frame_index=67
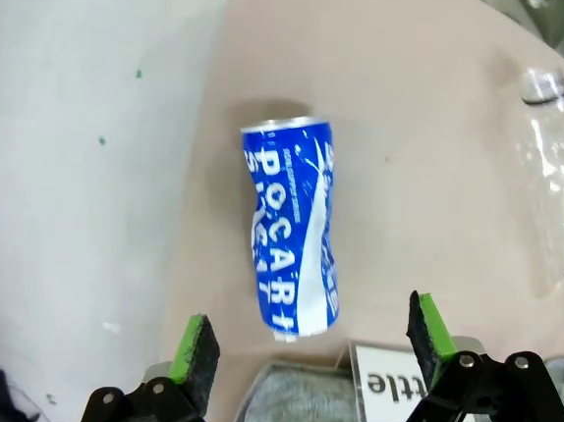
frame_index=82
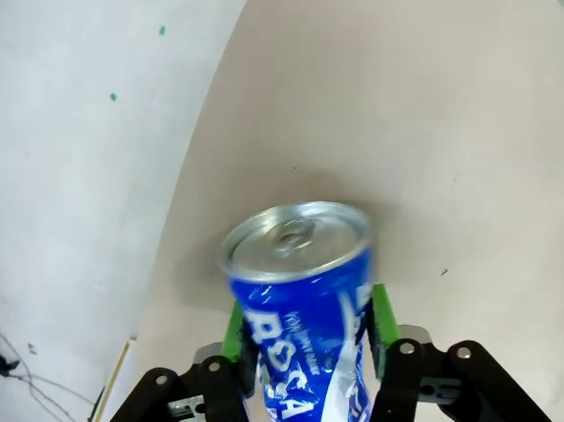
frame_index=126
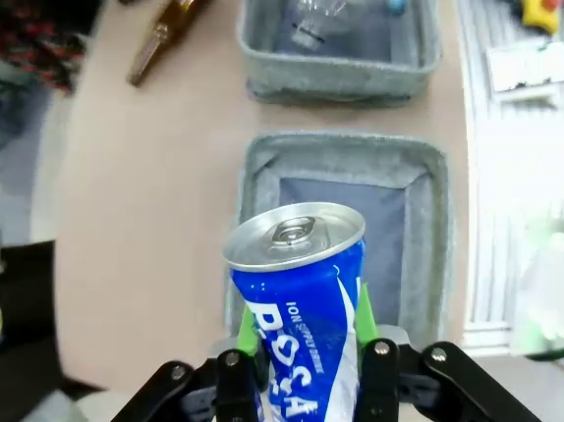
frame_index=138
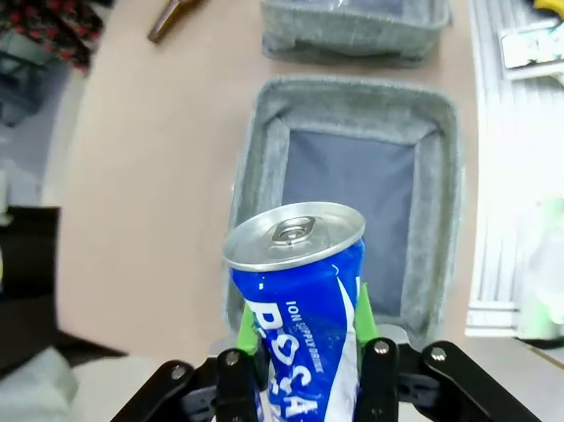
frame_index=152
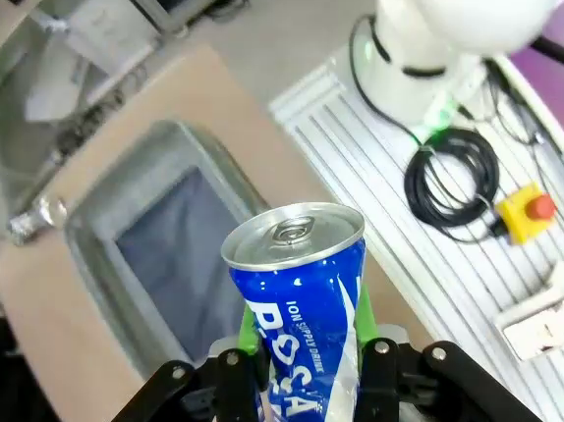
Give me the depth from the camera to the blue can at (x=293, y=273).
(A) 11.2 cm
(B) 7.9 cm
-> (A)
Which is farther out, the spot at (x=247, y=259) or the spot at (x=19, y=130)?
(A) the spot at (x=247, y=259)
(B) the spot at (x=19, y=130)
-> (B)
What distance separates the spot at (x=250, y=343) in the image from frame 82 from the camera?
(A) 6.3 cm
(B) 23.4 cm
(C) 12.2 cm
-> (C)
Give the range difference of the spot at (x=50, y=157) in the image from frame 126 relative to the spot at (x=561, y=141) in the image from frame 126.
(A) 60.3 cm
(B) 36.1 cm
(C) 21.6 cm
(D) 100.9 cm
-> (D)
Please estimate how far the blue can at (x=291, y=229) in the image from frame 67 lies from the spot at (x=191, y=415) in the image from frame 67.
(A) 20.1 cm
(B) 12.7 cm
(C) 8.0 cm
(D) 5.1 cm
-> (B)
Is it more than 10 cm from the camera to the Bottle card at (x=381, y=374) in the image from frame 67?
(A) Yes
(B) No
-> (A)
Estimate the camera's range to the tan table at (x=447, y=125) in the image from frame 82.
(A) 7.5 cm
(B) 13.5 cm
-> (B)
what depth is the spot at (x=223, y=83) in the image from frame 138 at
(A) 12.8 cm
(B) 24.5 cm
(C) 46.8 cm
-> (C)
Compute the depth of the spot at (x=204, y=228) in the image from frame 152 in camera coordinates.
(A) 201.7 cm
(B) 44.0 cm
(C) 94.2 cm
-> (B)
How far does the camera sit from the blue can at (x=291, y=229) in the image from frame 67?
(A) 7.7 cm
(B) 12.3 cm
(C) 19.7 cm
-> (C)
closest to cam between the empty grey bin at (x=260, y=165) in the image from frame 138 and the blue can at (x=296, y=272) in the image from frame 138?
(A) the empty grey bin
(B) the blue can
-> (B)
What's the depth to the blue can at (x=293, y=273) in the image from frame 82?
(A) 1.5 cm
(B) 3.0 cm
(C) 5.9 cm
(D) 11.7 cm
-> (D)
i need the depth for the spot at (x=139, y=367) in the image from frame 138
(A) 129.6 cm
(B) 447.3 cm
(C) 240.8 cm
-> (A)
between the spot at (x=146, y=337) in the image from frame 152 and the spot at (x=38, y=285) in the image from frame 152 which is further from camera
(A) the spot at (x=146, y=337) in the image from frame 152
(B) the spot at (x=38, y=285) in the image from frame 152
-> (B)
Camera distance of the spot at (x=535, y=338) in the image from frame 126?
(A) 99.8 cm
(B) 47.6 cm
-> (B)
